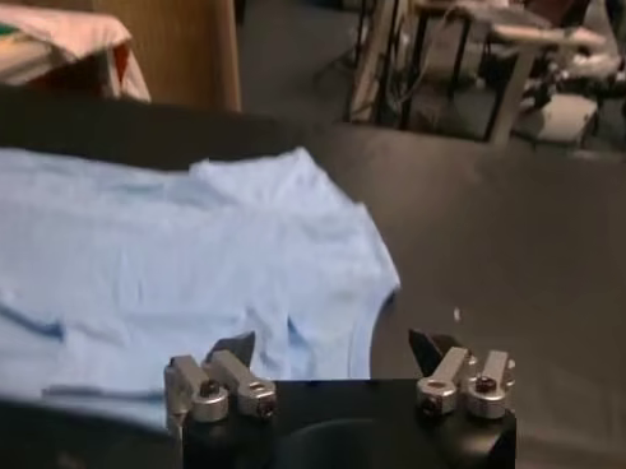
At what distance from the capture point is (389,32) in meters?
2.15

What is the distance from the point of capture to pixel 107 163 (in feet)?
1.81

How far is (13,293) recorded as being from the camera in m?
0.36

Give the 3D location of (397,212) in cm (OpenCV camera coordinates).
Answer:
(10.0, -2.6, 50.0)

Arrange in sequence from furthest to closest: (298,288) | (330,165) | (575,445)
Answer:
(330,165)
(298,288)
(575,445)

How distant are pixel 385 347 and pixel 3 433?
277mm

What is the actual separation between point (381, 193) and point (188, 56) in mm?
1751

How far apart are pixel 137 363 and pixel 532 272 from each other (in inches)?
14.99

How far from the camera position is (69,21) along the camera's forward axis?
3.661ft

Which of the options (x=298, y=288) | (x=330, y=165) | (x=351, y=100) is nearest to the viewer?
(x=298, y=288)

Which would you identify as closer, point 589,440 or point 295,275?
point 589,440

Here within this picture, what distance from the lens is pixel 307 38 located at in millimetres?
4270

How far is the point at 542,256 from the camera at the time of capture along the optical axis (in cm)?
45.0

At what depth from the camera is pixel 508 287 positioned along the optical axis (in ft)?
1.34

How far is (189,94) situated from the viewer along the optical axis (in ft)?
6.75

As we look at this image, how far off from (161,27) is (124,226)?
1.72 meters

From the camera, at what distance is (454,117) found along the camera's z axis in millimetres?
2916

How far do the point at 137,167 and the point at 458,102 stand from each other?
120.12 inches

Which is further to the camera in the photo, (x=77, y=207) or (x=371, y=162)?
(x=371, y=162)

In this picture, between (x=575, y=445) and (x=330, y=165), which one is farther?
(x=330, y=165)

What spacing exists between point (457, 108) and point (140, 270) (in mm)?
3071

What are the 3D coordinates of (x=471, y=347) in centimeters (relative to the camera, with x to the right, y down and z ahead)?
(13.2, 9.4, 34.9)

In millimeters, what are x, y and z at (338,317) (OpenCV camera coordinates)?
(22, 72, 360)
